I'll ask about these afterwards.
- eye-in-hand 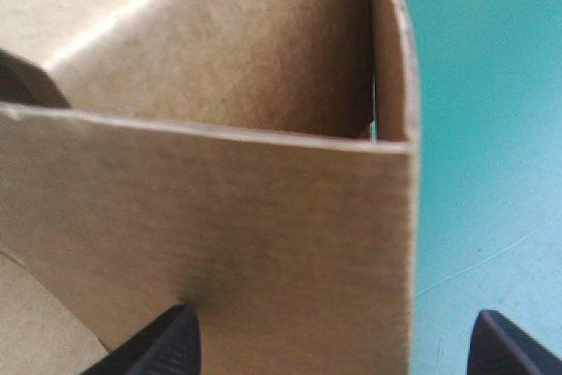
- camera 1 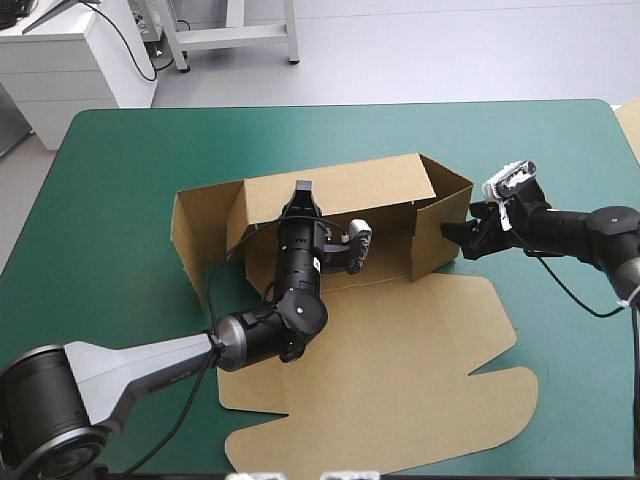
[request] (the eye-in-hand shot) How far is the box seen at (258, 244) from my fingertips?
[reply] About 39 mm.
